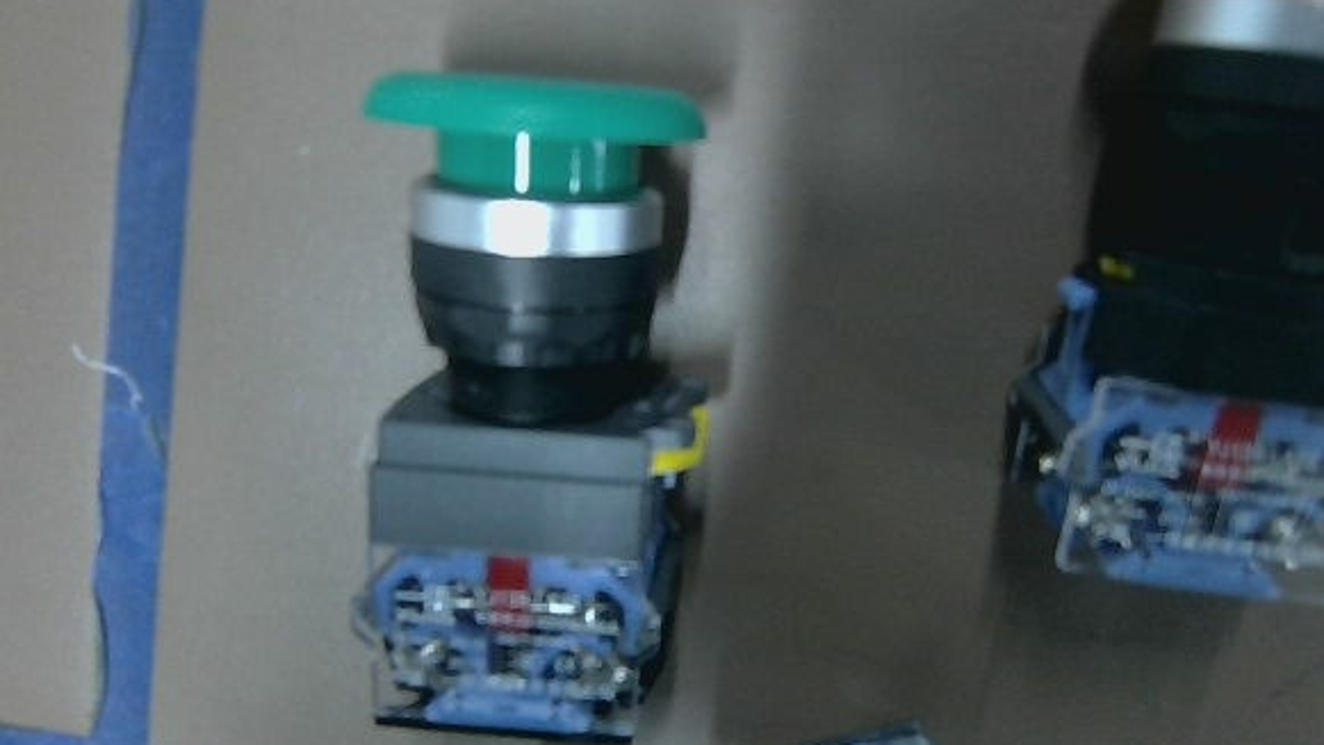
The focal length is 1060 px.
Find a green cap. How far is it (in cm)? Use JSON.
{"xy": [513, 135], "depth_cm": 10.9}
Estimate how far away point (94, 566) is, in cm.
15.9
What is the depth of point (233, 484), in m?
0.155
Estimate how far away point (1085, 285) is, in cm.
12.6
